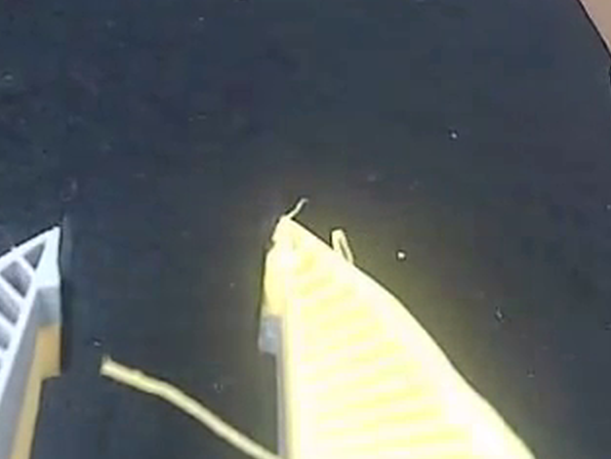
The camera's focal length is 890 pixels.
From the lens, the surface at (x=328, y=340) is about 0.113 m away.
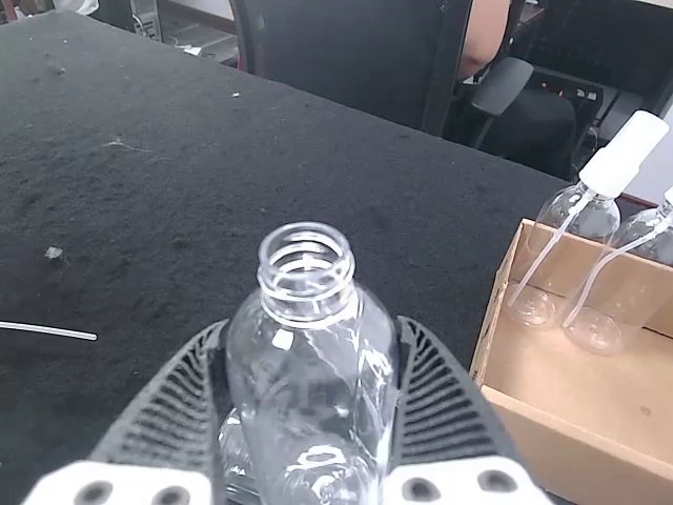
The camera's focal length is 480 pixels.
From the lens, the surface at (x=163, y=155) is about 0.501 m away.
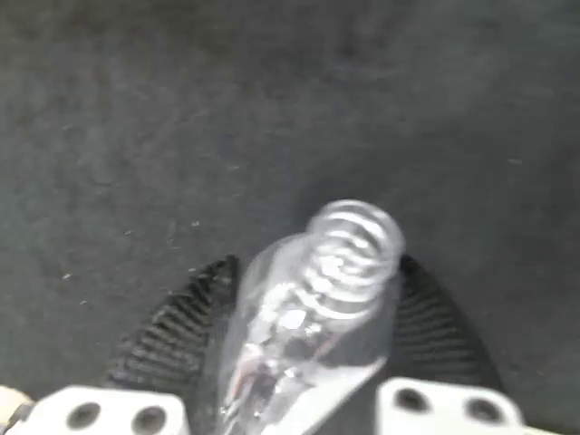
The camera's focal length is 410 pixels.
From the lens, the surface at (x=15, y=53) is about 0.124 m away.
